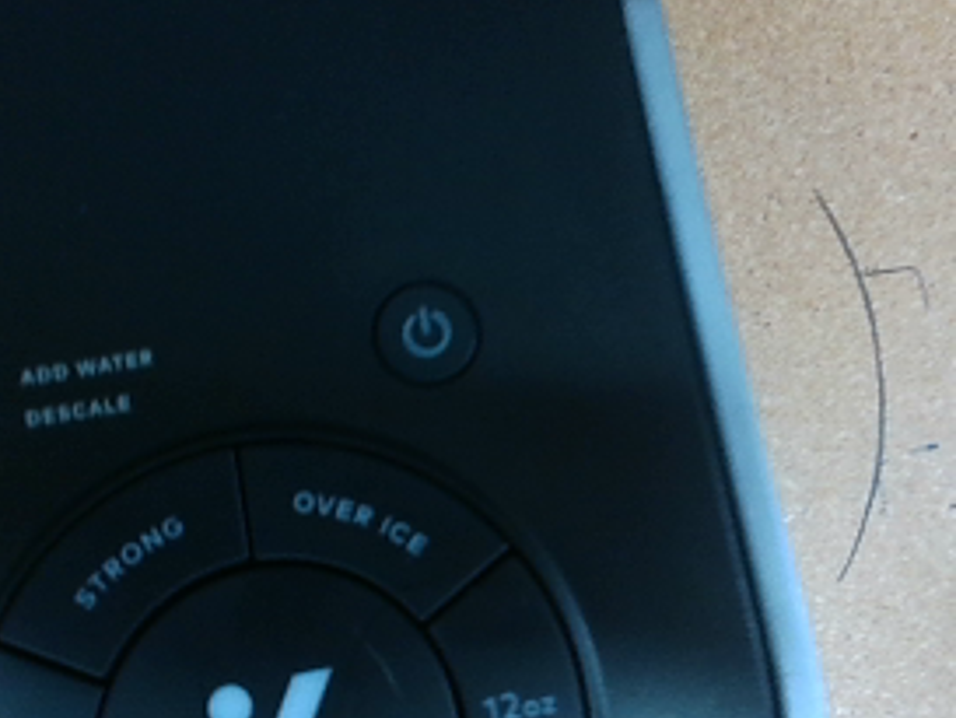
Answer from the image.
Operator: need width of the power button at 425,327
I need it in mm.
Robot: 12
